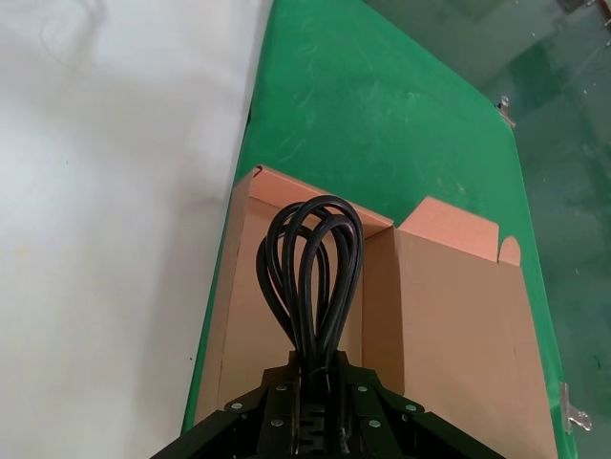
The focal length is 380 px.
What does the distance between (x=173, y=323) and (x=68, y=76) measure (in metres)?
0.24

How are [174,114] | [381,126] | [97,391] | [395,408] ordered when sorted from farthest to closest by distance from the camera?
1. [381,126]
2. [174,114]
3. [97,391]
4. [395,408]

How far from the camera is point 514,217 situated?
2.220ft

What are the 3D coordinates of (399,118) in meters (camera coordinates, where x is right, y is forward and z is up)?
(0.141, 0.574, 0.175)

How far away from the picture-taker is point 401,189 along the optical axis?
0.52 metres

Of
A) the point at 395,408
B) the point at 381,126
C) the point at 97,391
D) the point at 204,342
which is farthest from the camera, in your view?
the point at 381,126

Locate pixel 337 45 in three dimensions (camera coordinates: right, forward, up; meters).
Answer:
(0.044, 0.545, 0.273)

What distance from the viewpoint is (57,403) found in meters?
0.25

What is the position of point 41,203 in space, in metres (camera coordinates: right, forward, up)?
(-0.207, 0.287, 0.022)

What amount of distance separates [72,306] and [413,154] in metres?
0.47

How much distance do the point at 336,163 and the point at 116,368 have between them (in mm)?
318

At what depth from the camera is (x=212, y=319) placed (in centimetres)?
30.7

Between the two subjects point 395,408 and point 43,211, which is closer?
point 395,408

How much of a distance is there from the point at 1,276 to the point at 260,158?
0.24 metres

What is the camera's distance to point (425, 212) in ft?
1.37

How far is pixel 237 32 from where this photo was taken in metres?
0.47

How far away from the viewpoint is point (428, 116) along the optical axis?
62.5 centimetres

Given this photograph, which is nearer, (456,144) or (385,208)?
(385,208)

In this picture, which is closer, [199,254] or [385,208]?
[199,254]

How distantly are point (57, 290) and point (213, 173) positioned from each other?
0.569 feet

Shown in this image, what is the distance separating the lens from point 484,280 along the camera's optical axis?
1.432 feet

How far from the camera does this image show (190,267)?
33.5 centimetres

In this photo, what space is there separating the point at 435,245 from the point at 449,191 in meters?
0.19
